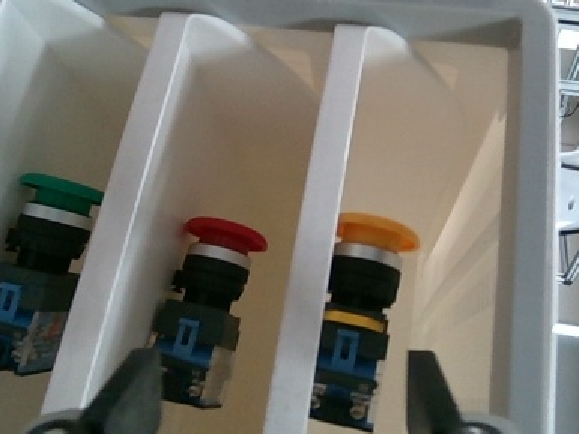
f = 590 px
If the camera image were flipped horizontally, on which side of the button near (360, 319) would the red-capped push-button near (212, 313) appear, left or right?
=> right
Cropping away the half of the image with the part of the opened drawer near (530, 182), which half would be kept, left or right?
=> left
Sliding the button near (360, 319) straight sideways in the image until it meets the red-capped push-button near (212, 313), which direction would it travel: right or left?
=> left
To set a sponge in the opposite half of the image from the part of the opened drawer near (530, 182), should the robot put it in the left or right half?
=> left
